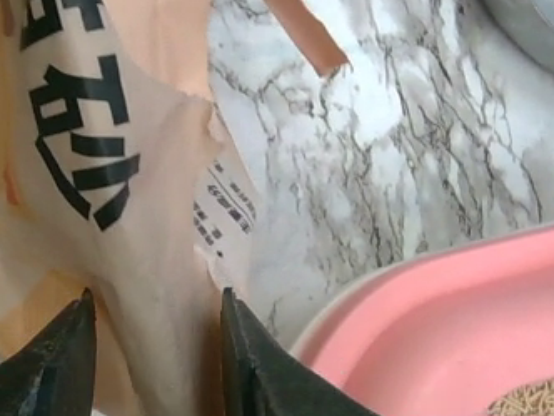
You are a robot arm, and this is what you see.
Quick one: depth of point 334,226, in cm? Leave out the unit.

30.2

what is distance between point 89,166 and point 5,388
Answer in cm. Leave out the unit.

3.9

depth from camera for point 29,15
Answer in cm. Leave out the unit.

10.7

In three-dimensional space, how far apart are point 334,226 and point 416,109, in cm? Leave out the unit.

7.1

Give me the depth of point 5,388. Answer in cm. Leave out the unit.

8.9

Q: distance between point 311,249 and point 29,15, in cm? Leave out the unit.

20.5

